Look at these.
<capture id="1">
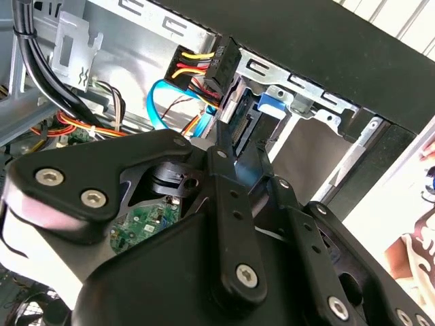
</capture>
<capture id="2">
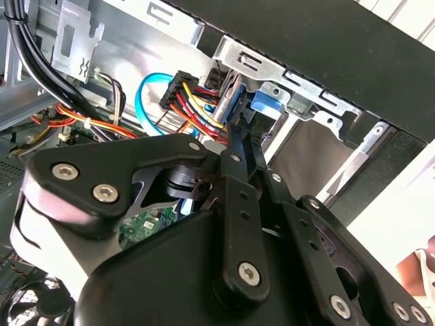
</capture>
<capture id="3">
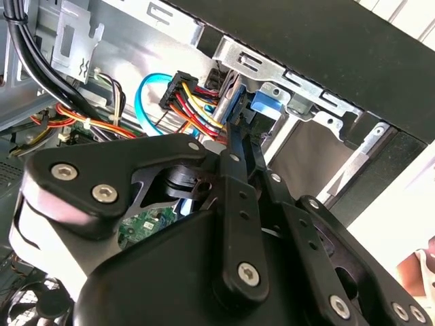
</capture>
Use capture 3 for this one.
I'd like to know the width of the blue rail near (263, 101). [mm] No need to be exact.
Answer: 10 mm.
